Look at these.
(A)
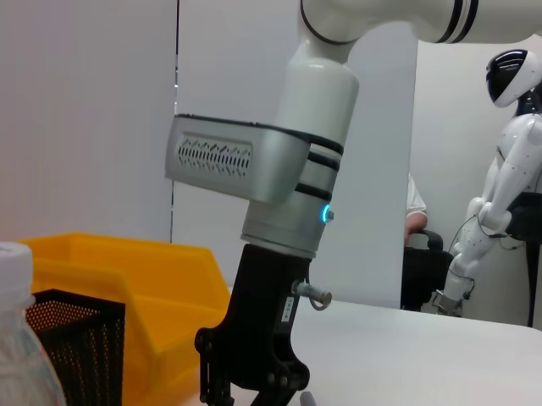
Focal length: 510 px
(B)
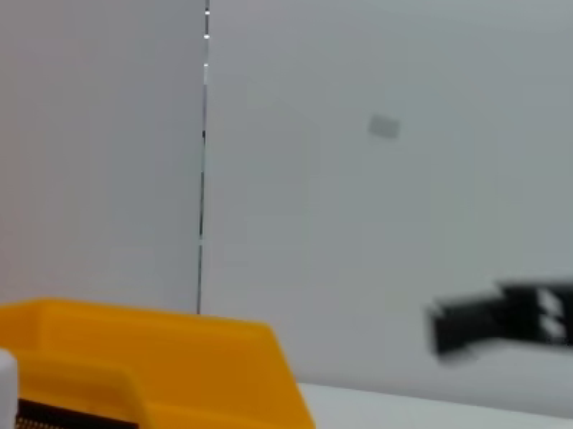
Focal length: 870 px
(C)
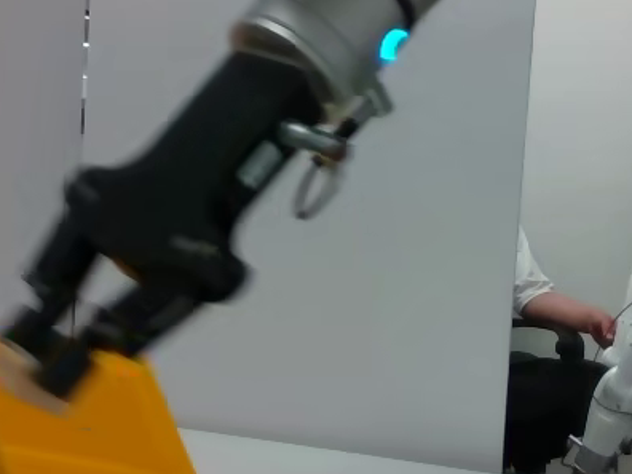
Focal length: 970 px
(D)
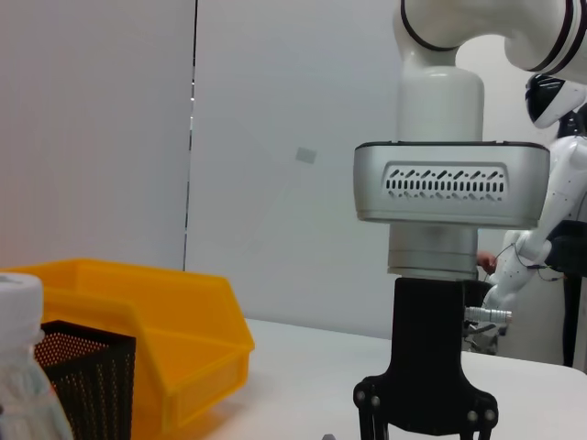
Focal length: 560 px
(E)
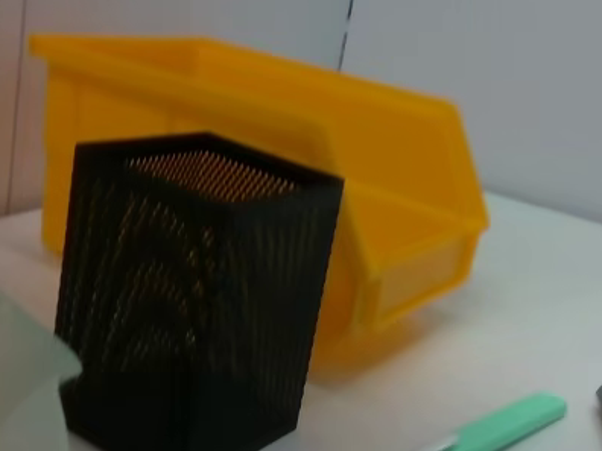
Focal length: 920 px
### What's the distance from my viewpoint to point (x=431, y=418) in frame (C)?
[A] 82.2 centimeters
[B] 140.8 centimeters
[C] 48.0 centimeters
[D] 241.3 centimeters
[A]

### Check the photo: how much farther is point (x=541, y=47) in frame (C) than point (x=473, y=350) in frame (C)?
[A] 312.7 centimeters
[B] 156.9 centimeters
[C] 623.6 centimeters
[B]

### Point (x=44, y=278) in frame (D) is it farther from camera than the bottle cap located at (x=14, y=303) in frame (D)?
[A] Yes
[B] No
[A]

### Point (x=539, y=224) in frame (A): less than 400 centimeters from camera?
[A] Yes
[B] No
[A]

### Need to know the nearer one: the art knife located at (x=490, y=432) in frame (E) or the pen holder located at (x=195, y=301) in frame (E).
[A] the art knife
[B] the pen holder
[B]

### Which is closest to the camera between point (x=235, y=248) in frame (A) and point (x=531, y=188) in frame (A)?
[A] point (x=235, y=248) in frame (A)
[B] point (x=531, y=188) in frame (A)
[A]

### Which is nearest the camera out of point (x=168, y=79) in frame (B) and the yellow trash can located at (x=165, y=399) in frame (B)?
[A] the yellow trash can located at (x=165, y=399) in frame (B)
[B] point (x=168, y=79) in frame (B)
[A]

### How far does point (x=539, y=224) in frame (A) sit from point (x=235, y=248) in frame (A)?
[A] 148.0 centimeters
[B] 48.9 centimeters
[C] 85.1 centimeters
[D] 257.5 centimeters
[A]

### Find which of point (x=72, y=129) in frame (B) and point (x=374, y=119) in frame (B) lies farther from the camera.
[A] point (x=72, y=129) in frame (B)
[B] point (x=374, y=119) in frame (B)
[B]

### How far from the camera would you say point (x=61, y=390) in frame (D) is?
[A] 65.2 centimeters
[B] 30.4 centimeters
[B]

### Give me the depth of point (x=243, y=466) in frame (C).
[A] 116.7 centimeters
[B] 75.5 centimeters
[B]

